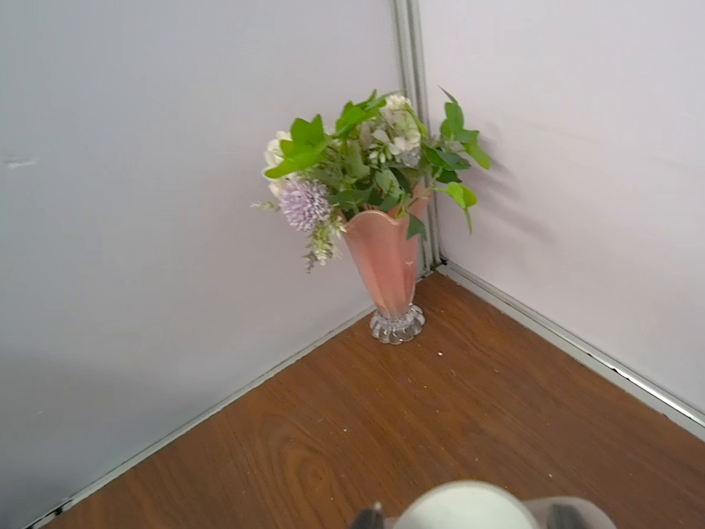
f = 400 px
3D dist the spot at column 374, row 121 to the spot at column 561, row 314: 15.1 in.
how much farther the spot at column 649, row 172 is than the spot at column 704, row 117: 2.4 in.
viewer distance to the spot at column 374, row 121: 19.6 in.
